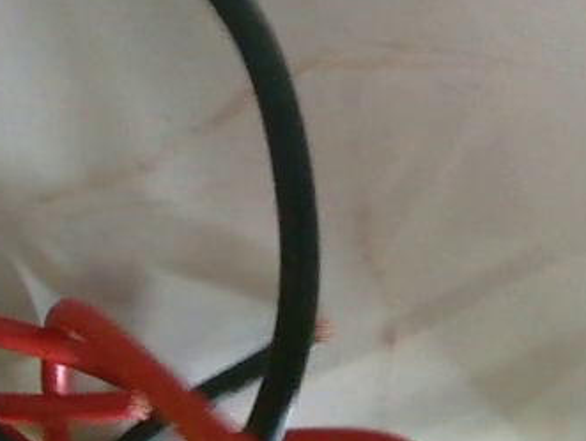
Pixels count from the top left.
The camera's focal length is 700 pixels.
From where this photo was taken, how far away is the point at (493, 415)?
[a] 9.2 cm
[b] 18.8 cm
[a]
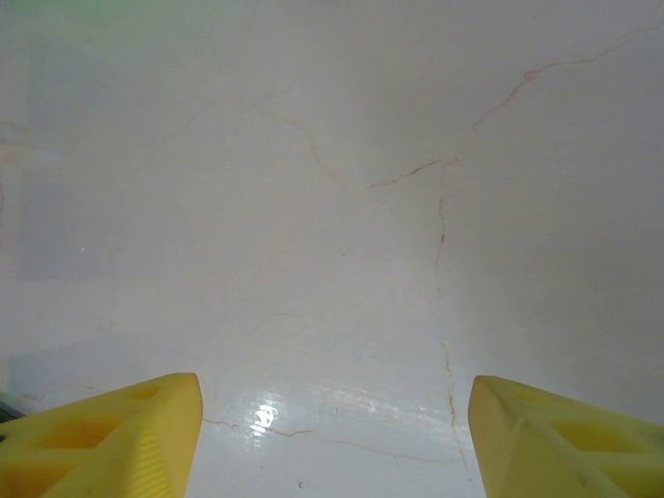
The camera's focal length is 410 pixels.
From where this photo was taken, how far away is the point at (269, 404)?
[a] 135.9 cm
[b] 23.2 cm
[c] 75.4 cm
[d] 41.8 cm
[b]
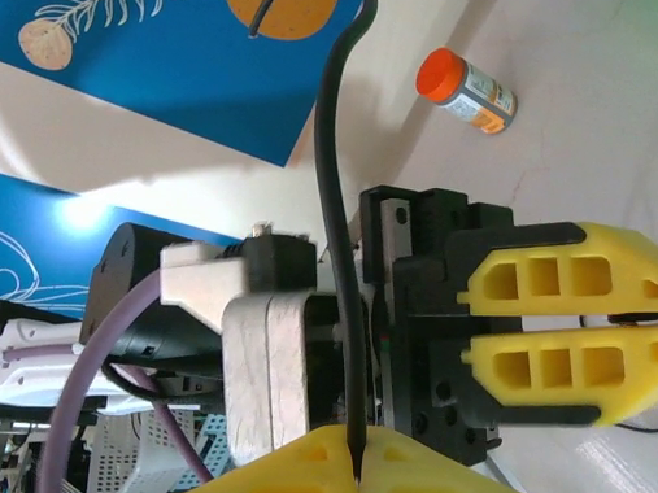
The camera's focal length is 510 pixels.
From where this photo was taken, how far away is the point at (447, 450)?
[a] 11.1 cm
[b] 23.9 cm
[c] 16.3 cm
[c]
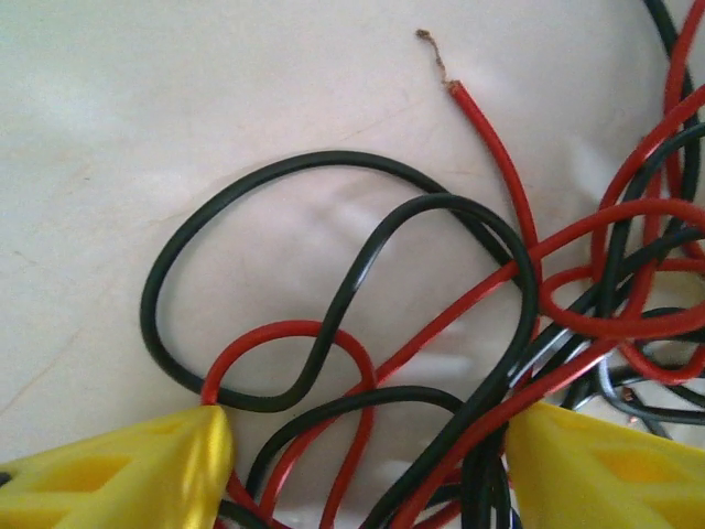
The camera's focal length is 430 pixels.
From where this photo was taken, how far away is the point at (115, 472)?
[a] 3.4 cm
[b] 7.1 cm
[b]
